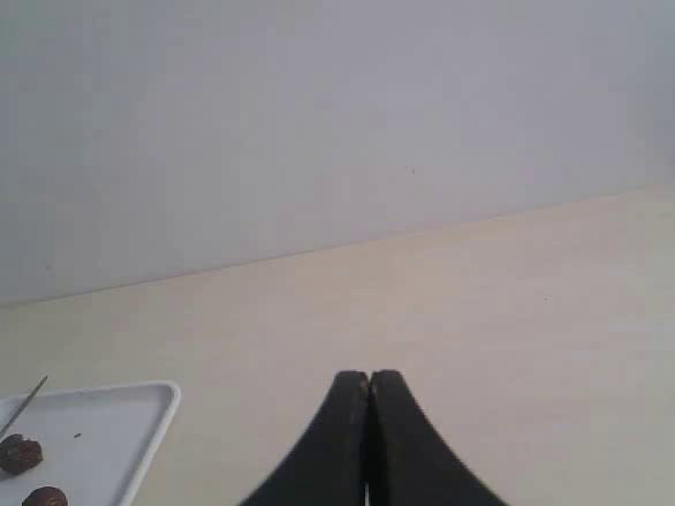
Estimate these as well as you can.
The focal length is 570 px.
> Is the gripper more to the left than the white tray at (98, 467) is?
no
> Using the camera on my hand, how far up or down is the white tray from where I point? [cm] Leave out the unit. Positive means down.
23
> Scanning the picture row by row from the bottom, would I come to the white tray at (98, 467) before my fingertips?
yes
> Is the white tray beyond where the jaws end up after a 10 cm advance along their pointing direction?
yes
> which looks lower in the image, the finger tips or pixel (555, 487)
pixel (555, 487)
